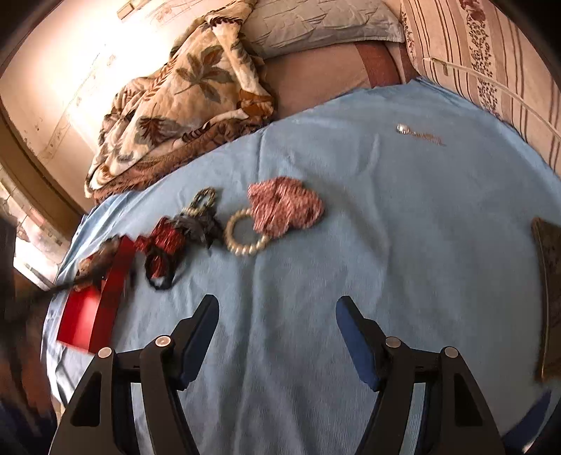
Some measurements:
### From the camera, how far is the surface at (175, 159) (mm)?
I'd say 500 mm.

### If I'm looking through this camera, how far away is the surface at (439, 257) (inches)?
Somewhere near 5.6 in.

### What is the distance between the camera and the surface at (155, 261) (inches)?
I'd estimate 10.3 in.

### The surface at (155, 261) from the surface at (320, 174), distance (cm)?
I'd say 25.1 cm.

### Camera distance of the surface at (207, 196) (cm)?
The surface at (207, 196) sits about 34.3 cm away.

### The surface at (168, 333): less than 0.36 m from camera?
Yep.

